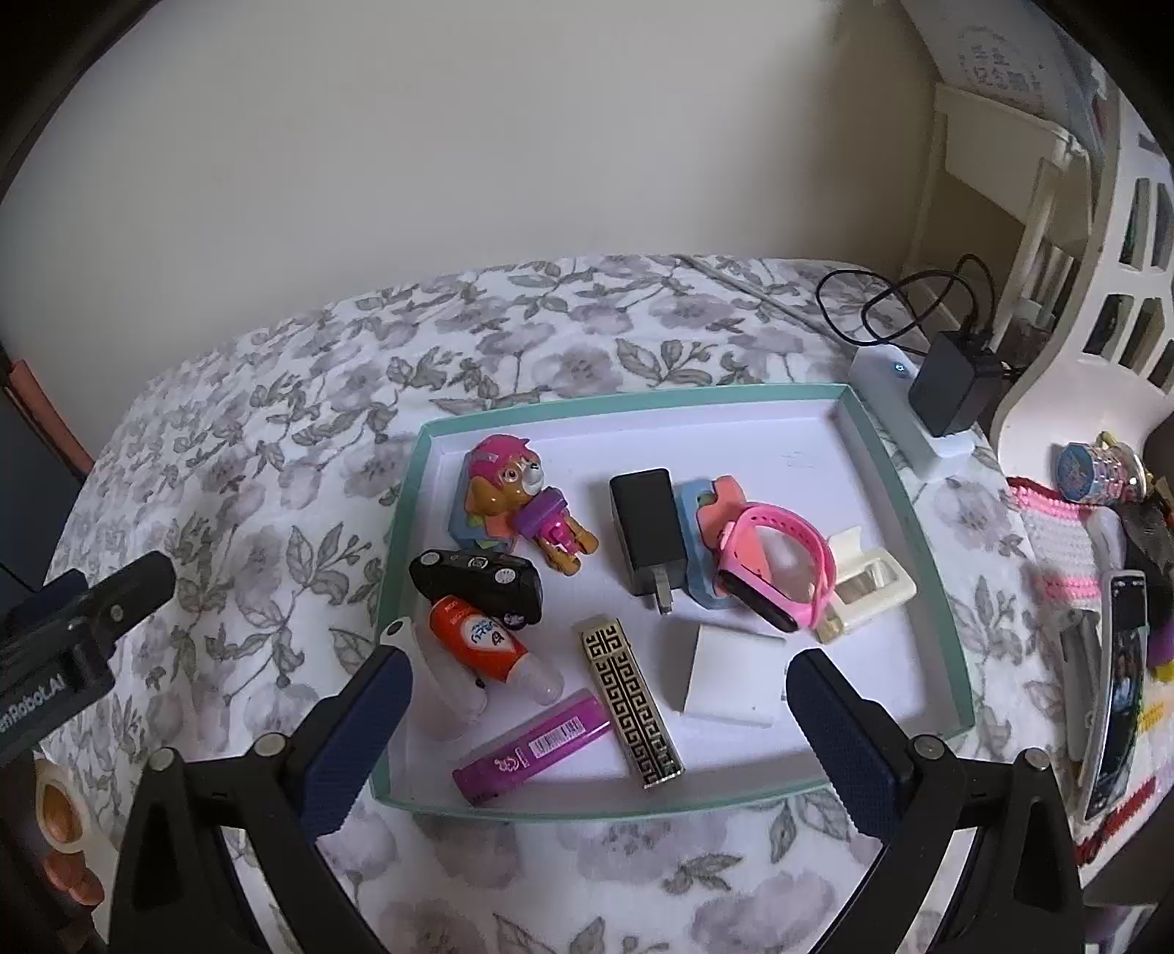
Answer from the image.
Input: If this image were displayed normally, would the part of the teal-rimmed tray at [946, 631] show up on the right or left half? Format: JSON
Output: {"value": "right"}
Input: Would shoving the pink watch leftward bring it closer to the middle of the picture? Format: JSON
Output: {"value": "yes"}
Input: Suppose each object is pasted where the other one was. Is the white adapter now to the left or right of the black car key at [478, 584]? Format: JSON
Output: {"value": "left"}
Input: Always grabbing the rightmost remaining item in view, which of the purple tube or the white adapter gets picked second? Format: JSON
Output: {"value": "the purple tube"}
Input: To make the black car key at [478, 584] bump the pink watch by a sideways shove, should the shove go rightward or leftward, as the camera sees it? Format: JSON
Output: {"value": "rightward"}
